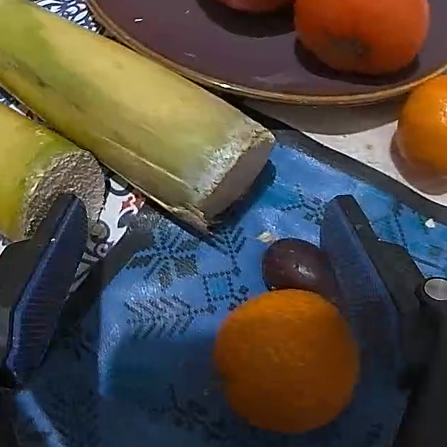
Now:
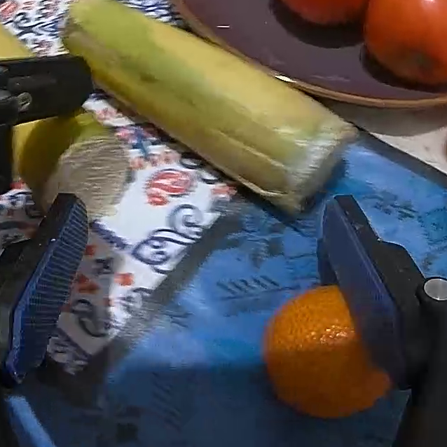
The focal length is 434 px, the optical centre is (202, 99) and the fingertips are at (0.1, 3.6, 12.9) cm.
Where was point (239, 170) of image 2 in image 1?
[141, 182]
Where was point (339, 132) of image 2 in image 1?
[245, 140]
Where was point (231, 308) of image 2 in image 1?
[139, 331]
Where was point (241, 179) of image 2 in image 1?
[145, 191]
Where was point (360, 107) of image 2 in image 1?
[287, 105]
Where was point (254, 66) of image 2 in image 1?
[161, 64]
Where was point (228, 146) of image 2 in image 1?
[123, 157]
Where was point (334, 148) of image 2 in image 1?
[240, 158]
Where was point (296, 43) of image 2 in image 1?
[222, 35]
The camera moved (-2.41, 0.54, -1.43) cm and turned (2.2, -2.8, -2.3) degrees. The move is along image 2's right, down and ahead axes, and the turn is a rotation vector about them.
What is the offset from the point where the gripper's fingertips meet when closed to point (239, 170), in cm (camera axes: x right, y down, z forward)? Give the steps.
Same point in image 1: (141, 182)
Lens distortion: small
Corrected for the turn = (141, 182) rotated by (-2.2, 2.8, 2.3) degrees = (158, 197)
Shift in x = 158 - 239 = -81 px
Pixels from centre = 158 - 202 = -44 px
Depth = (focal length * move right - pixels from centre * move ahead) / shift = (434 * (-2.41) - (-44) * (-1.43)) / (-81) = (-1045.94 - 62.92) / (-81) = -1108.86 / (-81) = 13.7 cm
Right of the camera = (x - centre x) * depth / focal length = (239 - 202) * 13.7 / 434 = 1.2 cm
Down from the camera = (y - centre y) * depth / focal length = (170 - 99) * 13.7 / 434 = 2.2 cm
Offset = (right, down, depth) - fingertips = (1.2, 2.2, 13.7) - (0.1, 3.6, 12.9) = (1.1, -1.4, 0.8) cm
Is that point where the fingertips would close? maybe
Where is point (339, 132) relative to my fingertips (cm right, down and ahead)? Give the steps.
Same point in image 1: (245, 140)
Lens distortion: small
Corrected for the turn = (245, 140) rotated by (-2.2, 2.8, 2.3) degrees = (265, 159)
Shift in x = 265 - 339 = -74 px
Pixels from centre = 265 - 202 = 63 px
Depth = (focal length * move right - pixels from centre * move ahead) / shift = (434 * (-2.41) - 63 * (-1.43)) / (-74) = (-1045.94 - (-90.09)) / (-74) = -955.85 / (-74) = 12.9 cm
Right of the camera ~ 4.3 cm
Down from the camera ~ 1.0 cm
Offset = (right, down, depth) - fingertips = (4.3, 1.0, 12.9) - (0.1, 3.6, 12.9) = (4.2, -2.6, 0.0) cm
Is that point where the fingertips would close? no
